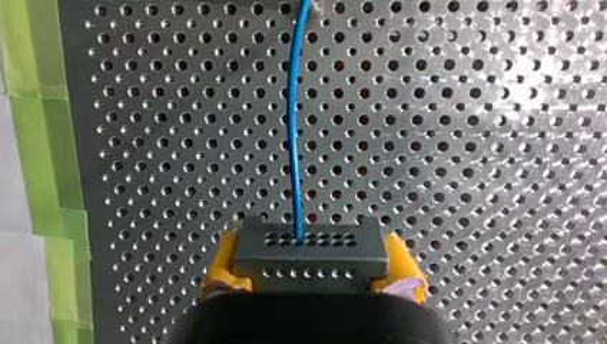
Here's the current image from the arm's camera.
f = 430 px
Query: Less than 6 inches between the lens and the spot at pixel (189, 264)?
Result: no
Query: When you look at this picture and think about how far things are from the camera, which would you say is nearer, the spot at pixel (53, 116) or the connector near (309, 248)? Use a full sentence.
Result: Comparing the spot at pixel (53, 116) and the connector near (309, 248), the smaller distance from the camera belongs to the connector near (309, 248).
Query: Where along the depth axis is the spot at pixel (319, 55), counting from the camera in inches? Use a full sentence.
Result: Looking through the camera, the spot at pixel (319, 55) is about 12.6 inches away.
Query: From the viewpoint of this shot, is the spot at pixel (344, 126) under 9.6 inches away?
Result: no
